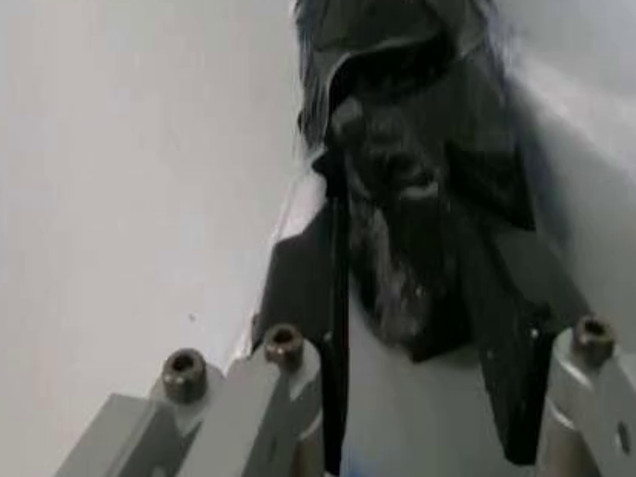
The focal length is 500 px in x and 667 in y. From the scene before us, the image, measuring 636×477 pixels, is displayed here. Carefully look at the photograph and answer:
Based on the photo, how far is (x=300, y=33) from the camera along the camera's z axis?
0.517 feet

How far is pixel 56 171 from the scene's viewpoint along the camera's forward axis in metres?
0.262

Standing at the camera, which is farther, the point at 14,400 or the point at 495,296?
the point at 14,400

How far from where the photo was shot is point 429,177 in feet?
0.407

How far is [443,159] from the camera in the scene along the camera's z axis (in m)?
0.123

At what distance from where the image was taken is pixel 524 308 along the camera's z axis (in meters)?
0.090

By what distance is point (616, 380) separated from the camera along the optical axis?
73 mm

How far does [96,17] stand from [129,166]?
54 millimetres

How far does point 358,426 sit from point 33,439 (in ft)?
0.747

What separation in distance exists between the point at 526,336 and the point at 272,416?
4.6 cm

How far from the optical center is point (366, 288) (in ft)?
0.459

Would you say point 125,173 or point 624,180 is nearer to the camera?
point 624,180

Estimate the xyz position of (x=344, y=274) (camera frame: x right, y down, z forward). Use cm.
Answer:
(0.7, 0.6, 11.8)

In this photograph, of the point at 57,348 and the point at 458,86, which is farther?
the point at 57,348

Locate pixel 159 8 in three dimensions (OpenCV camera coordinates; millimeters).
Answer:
(-69, -75, 220)

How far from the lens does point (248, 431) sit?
7.2cm

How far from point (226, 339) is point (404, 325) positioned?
11.5 cm

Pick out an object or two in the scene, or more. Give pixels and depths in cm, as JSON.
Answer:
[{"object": "black knot", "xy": [406, 133], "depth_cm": 12.6}]
